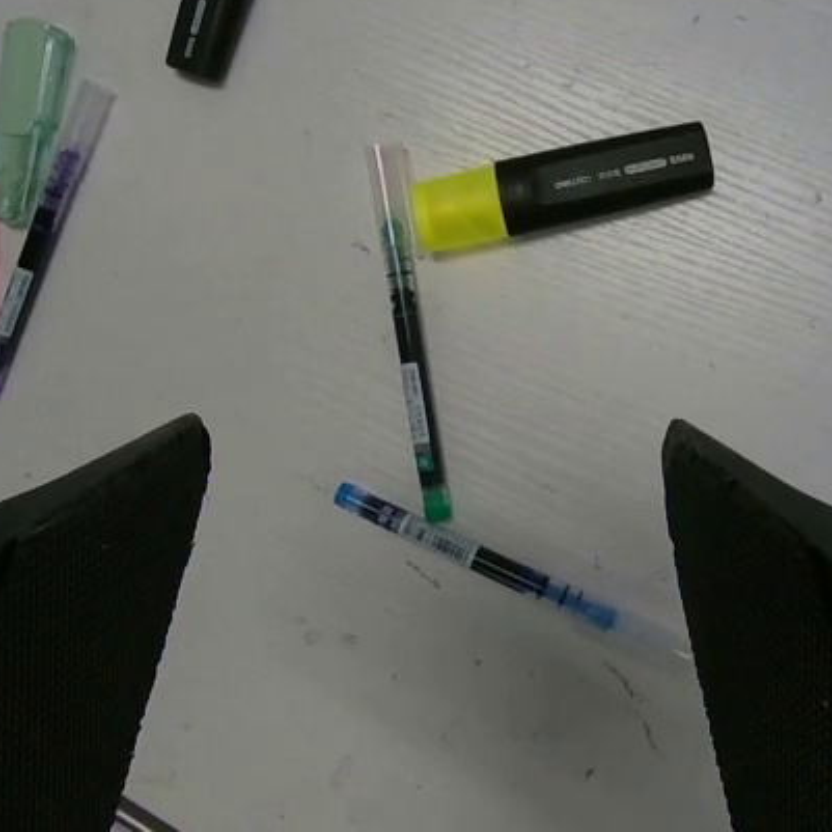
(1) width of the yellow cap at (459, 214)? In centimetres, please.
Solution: 3.1 centimetres
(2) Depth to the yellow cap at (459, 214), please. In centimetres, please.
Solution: 28.9 centimetres
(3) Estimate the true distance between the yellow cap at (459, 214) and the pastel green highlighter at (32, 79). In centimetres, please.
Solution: 19.6 centimetres
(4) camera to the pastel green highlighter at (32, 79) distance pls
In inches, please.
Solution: 13.2 inches
